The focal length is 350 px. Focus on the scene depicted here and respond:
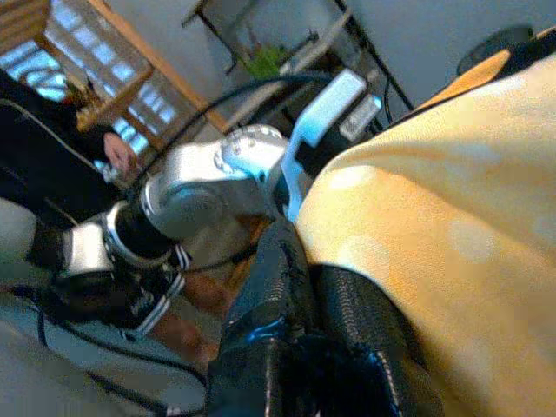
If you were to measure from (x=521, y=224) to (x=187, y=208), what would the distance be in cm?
24.3

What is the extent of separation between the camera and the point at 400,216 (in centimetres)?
7.4

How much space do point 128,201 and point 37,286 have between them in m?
0.11

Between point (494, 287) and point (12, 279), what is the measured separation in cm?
35.2

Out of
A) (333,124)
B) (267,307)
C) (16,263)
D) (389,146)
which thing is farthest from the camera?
(16,263)

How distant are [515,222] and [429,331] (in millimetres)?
27

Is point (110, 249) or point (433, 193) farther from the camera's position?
point (110, 249)

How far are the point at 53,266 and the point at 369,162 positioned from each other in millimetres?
309

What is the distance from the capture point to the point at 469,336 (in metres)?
0.06

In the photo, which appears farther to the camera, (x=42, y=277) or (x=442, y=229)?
(x=42, y=277)

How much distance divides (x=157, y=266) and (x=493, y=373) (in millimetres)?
314

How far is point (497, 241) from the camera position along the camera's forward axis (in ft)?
0.22

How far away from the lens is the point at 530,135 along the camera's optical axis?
2.70 inches

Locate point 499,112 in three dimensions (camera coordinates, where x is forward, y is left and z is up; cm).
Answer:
(7.5, -4.7, 2.0)

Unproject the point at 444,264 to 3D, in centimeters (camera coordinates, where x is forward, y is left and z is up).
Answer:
(6.6, -3.1, -1.1)

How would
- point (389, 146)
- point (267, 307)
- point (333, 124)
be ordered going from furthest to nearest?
1. point (333, 124)
2. point (389, 146)
3. point (267, 307)

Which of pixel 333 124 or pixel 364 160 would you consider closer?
pixel 364 160

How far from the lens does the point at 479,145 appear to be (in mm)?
73

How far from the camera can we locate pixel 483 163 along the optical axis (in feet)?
0.24

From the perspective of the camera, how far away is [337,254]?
0.233 feet

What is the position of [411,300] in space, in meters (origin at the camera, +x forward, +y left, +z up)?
(0.064, -0.024, -0.017)

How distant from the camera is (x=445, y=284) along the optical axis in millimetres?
64

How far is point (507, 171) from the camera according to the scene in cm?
6.9
